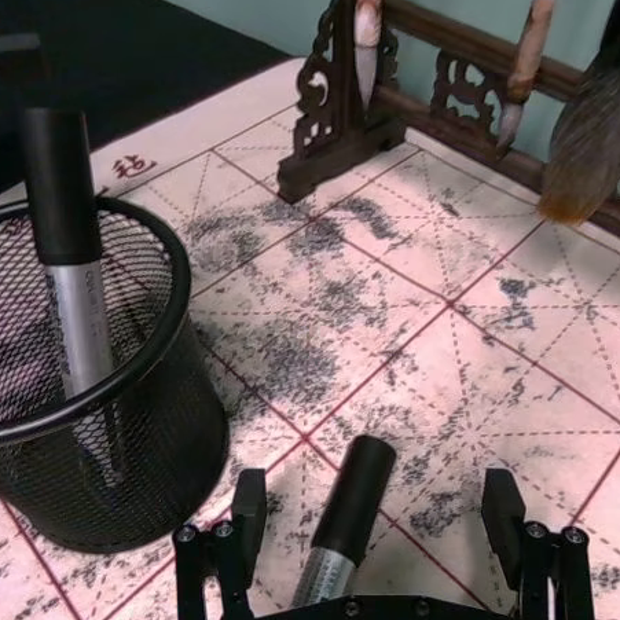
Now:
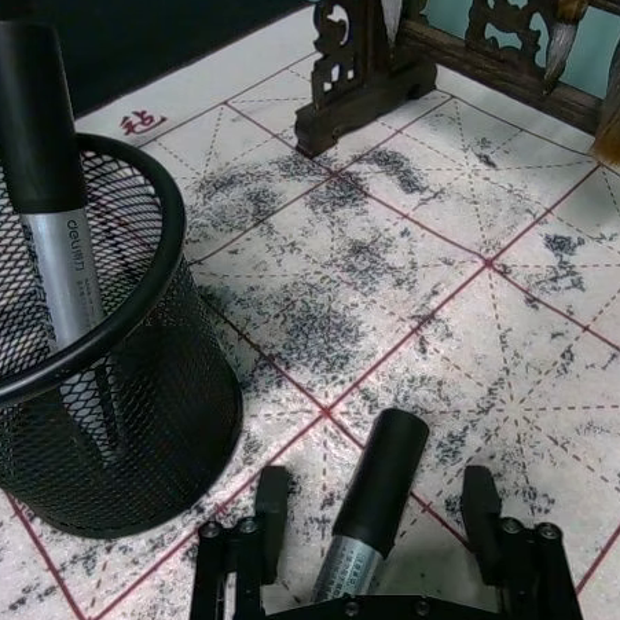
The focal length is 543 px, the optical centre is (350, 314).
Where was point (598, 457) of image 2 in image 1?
[543, 477]
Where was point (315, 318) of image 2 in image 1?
[295, 352]
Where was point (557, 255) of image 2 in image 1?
[511, 297]
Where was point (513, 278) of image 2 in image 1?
[472, 317]
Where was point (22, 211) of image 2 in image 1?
[47, 263]
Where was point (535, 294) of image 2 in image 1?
[491, 333]
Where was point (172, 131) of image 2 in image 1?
[162, 175]
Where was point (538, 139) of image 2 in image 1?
[496, 191]
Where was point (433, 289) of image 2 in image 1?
[401, 327]
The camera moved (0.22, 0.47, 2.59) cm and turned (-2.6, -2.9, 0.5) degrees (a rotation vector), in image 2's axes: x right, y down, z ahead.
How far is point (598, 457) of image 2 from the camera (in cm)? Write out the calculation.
Same point in image 1: (543, 477)
Lens distortion: small
Without the rotation = (543, 477) rotated by (2.6, 2.9, -0.5) degrees = (573, 452)
Shift in x = 573 − 598 = -25 px
Pixels from centre = 573 − 350 = 223 px
Depth = (focal length × move right − pixels from centre × move ahead) ÷ shift = (543 × 0.22 − 223 × 2.59) ÷ (-25) = (119.46 − 577.57) ÷ (-25) = -458.11 ÷ (-25) = 18.3 cm
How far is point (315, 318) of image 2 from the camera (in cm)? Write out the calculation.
Same point in image 1: (295, 352)
Lens distortion: small
Without the rotation = (295, 352) rotated by (2.6, 2.9, -0.5) degrees = (323, 328)
Shift in y = 328 − 318 = 10 px
Pixels from centre = 328 − 314 = 14 px
Depth = (focal length × move down − pixels from centre × move ahead) ÷ shift = (543 × 0.47 − 14 × 2.59) ÷ 10 = (255.21 − 36.26) ÷ 10 = 218.95 ÷ 10 = 21.9 cm
